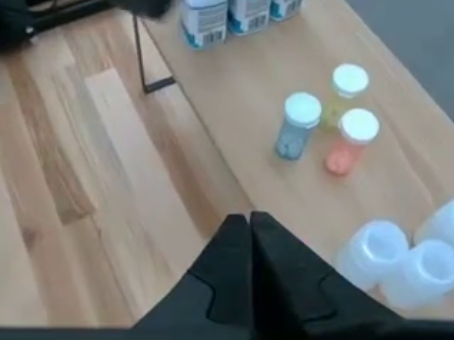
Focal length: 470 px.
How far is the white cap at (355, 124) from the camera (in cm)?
33.4
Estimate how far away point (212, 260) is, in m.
0.079
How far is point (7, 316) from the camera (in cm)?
46.9
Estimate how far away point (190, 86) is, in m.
0.425
